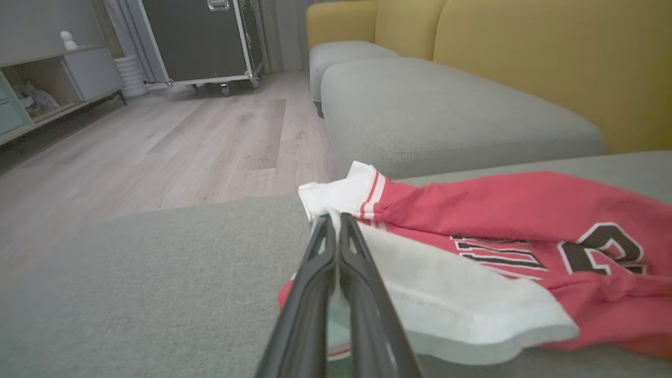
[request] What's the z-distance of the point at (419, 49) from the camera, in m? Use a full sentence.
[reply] In this image, the depth of the point at (419, 49) is roughly 1.477 m.
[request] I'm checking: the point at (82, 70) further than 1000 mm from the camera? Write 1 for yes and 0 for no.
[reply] 1
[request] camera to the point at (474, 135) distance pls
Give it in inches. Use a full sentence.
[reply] The point at (474, 135) is at a depth of 20.3 in.
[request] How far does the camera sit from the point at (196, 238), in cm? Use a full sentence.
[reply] The camera sees the point at (196, 238) at a depth of 27.0 cm.
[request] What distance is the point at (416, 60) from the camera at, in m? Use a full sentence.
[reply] The point at (416, 60) is at a depth of 1.247 m.
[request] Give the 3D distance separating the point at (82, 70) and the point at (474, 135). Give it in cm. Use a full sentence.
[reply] A string stretched from the point at (82, 70) to the point at (474, 135) would measure 257.1 cm.
